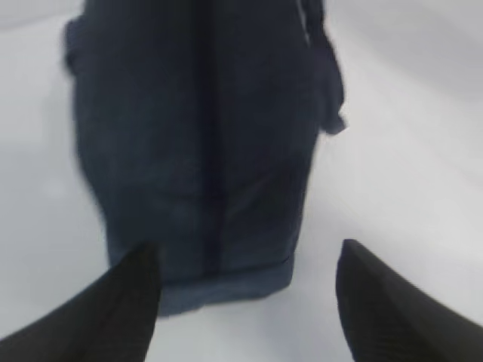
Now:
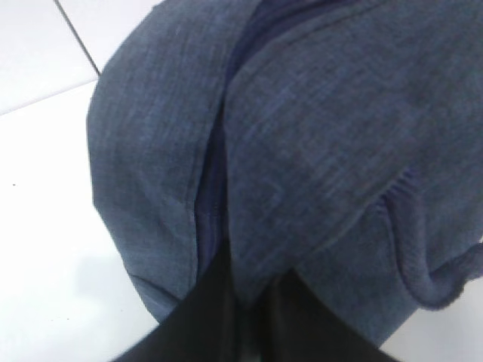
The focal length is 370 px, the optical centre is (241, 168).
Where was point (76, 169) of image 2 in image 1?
out of view
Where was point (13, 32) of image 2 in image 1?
out of view
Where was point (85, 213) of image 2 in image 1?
out of view
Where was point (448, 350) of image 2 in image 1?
[320, 281]
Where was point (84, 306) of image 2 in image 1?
[3, 286]
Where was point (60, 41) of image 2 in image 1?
out of view
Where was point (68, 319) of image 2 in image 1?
out of view
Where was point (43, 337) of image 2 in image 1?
out of view
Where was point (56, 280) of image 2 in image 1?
out of view
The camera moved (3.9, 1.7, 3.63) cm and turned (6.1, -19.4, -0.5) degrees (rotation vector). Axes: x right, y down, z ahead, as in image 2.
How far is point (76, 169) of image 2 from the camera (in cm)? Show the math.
In image 1: out of view, so can't triangulate
Estimated depth ~ 37.6 cm
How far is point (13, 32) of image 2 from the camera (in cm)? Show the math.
In image 1: out of view, so can't triangulate
Estimated depth ~ 41.1 cm
